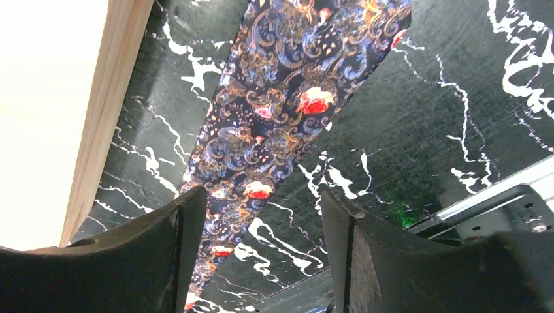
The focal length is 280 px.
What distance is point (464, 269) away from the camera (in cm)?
4.4

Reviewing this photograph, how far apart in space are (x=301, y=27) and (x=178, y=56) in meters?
0.070

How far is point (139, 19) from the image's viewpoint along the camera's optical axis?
13.4cm

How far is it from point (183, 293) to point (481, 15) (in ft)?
0.630

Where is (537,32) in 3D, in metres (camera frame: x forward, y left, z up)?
(0.146, -0.135, 0.066)

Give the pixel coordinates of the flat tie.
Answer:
(281, 117)

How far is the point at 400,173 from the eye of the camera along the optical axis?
20.8 centimetres

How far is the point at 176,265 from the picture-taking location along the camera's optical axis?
0.105 metres

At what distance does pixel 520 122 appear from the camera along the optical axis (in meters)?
0.179

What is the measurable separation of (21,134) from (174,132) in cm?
7.8

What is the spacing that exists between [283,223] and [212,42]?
0.159m

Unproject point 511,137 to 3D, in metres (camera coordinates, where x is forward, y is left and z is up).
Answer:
(0.186, -0.155, 0.014)

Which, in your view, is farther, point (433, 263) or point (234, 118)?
point (234, 118)

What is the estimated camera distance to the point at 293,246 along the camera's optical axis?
0.270 m

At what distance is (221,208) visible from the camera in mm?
238

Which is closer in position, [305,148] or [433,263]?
[433,263]

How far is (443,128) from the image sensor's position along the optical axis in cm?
18.4

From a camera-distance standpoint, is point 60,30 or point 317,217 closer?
point 60,30
